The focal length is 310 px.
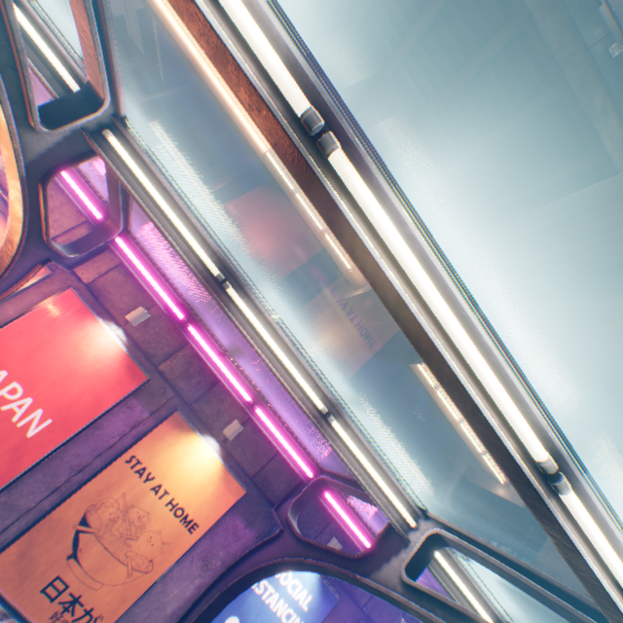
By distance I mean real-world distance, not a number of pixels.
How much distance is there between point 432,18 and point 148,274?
31.1ft

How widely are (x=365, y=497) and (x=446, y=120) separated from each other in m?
10.5

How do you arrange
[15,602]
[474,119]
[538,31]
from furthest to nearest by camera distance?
1. [474,119]
2. [538,31]
3. [15,602]

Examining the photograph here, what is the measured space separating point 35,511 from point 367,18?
1519cm

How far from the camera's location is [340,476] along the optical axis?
22.3ft

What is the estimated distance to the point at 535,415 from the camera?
5.98ft

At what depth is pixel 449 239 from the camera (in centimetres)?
1015

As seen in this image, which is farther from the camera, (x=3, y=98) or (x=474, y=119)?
(x=474, y=119)

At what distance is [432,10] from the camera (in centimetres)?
788

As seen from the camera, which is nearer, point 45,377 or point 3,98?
point 3,98

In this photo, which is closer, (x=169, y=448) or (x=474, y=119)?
(x=169, y=448)

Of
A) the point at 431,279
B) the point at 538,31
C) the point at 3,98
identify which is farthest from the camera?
the point at 538,31

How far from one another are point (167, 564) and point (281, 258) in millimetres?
26661

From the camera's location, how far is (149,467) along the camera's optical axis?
275 inches

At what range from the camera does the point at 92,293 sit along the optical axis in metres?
7.09

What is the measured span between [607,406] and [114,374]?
633 inches

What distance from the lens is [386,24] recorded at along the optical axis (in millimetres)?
9148

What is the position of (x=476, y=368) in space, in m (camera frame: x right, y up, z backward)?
(0.91, -0.31, -1.72)

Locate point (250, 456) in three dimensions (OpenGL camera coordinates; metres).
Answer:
(-1.53, -3.64, -7.84)

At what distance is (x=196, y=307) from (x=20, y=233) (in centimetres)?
369

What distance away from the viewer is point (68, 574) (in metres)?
6.32

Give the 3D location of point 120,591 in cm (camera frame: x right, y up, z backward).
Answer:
(-404, -591, -658)

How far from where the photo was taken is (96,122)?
12.2 feet
